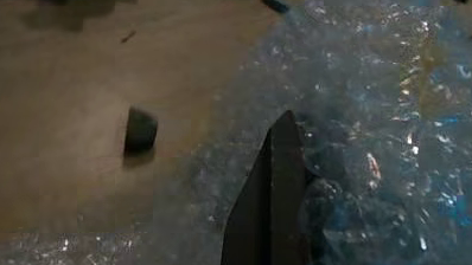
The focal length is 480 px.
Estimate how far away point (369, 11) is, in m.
0.130
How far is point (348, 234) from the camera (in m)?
0.072
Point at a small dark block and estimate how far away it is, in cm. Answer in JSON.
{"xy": [138, 129], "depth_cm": 28.5}
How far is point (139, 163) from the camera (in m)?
0.274
